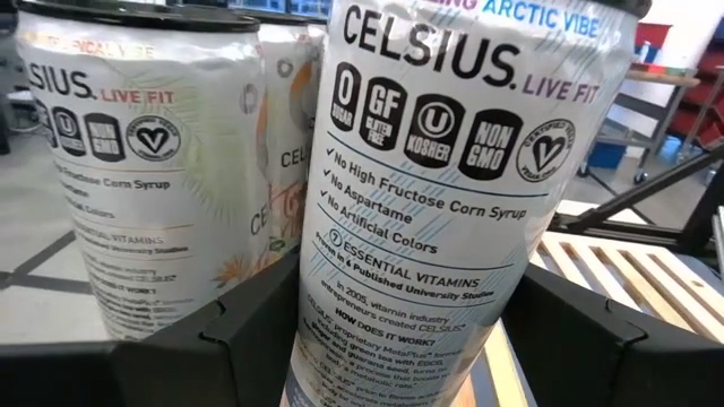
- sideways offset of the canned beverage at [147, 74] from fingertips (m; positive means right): -0.058
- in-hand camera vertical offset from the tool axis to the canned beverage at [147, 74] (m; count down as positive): -0.056
